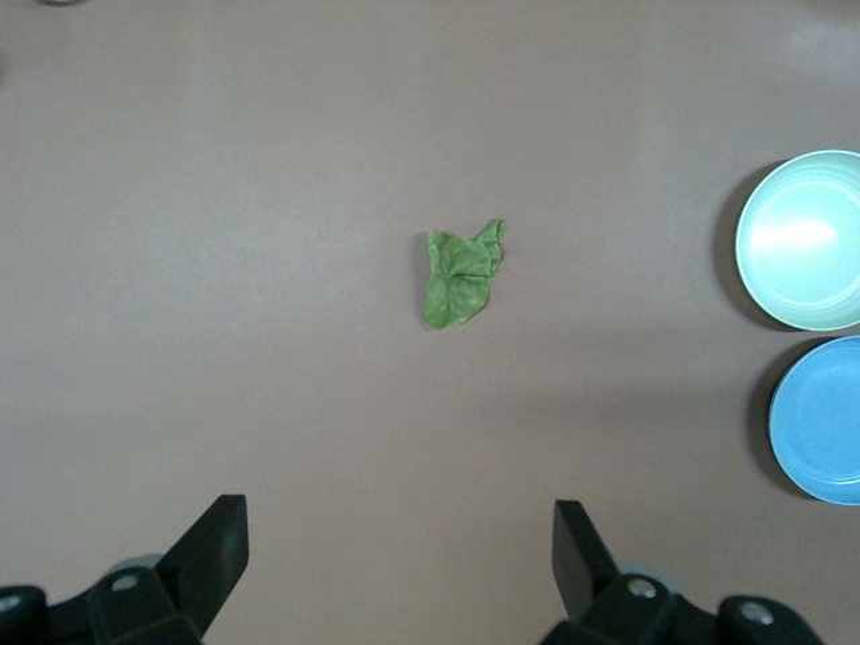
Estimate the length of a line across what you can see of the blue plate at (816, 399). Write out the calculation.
Physical size ≈ 17.0 cm
Edges: (814, 348), (814, 496)
Size in the image = 496 - 348 = 148 px
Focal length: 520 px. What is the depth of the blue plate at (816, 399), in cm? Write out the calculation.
Depth = focal length · physical size / size in the image = 520 · 17.0 / 148 = 59.7 cm
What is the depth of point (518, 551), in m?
0.624
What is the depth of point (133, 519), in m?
0.629
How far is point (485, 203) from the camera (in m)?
0.597
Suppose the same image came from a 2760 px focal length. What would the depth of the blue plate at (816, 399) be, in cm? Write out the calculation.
Depth = focal length · physical size / size in the image = 2760 · 17.0 / 148 = 317.0 cm
